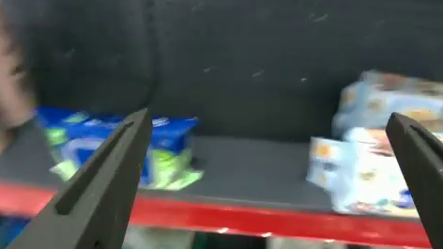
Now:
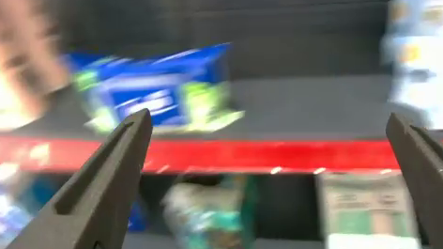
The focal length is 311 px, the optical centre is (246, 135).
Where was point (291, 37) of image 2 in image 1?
[255, 92]
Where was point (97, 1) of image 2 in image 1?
[68, 32]
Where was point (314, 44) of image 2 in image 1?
[275, 104]
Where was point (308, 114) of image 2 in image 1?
[261, 181]
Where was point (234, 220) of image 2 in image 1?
out of view
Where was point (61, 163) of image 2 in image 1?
[14, 205]
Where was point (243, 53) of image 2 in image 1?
[209, 104]
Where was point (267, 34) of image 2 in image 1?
[233, 86]
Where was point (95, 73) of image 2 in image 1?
[63, 130]
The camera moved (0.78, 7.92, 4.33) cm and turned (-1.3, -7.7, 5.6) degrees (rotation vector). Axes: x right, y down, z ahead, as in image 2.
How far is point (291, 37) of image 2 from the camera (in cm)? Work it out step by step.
Same point in image 1: (255, 92)
Lens distortion: small
Without the rotation = (255, 92) rotated by (1.3, 7.7, -5.6) degrees = (293, 81)
Disparity in y = 81 - 37 = 44 px
Pixels from centre = 81 - 135 = -54 px
Depth = (focal length * move down - pixels from centre * move ahead) / disparity = (311 * 7.92 - (-54) * 4.33) / 44 = (2463.12 - (-233.82)) / 44 = 2696.94 / 44 = 61.3 cm
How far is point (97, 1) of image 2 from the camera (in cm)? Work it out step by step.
Same point in image 1: (68, 32)
Lens distortion: small
Without the rotation = (68, 32) rotated by (1.3, 7.7, -5.6) degrees = (110, 46)
Disparity in y = 46 - 1 = 45 px
Pixels from centre = 46 - 135 = -89 px
Depth = (focal length * move down - pixels from centre * move ahead) / disparity = (311 * 7.92 - (-89) * 4.33) / 45 = (2463.12 - (-385.37)) / 45 = 2848.49 / 45 = 63.3 cm
